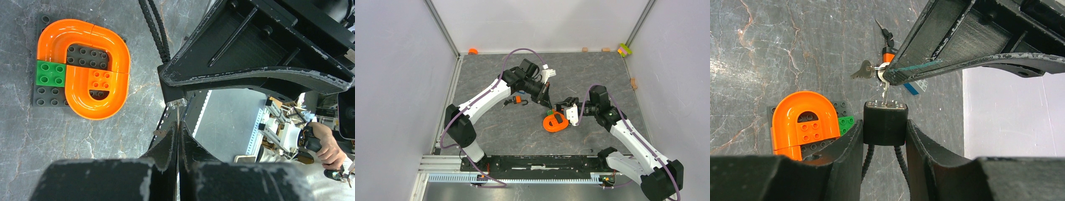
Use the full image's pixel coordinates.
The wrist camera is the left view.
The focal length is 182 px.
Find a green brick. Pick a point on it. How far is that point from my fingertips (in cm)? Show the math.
Where the fingertips would meet: pixel (178, 123), depth ≈ 14.9 cm
Green brick: pixel (50, 72), depth ≈ 23.6 cm
Ahead = object depth − fingertip depth = 23.6 − 14.9 = 8.7 cm
Right of the fingertips ≈ -16.9 cm
Down from the fingertips ≈ -5.6 cm
Total distance = √(ahead² + right² + down²) = √(8.7² + (-16.9)² + (-5.6)²) = 19.8 cm
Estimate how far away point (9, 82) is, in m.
0.232
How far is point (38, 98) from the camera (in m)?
0.247
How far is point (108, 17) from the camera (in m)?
0.306
